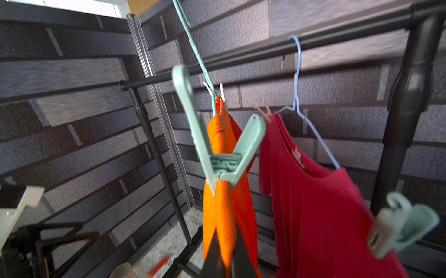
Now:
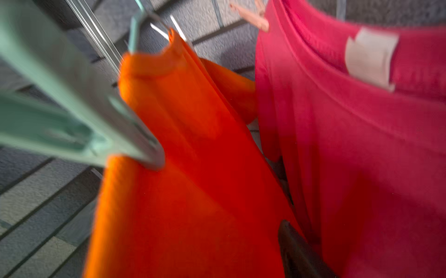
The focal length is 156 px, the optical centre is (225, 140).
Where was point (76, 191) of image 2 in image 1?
[103, 195]
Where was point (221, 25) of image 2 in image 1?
[241, 106]
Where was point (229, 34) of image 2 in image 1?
[245, 112]
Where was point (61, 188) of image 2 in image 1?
[94, 190]
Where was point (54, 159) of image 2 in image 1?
[98, 166]
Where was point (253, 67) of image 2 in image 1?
hidden
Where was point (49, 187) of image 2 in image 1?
[87, 188]
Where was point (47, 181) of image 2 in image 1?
[88, 182]
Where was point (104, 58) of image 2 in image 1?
[151, 100]
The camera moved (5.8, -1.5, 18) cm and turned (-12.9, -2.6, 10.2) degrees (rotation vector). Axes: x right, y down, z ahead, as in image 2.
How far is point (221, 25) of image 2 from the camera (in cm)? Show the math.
In image 1: (241, 106)
Lens distortion: small, but non-square pixels can throw off triangulation
Estimated depth ≈ 33.7 cm
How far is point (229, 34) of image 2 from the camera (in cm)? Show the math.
In image 1: (245, 112)
Lens distortion: small, but non-square pixels can throw off triangulation
Estimated depth ≈ 34.1 cm
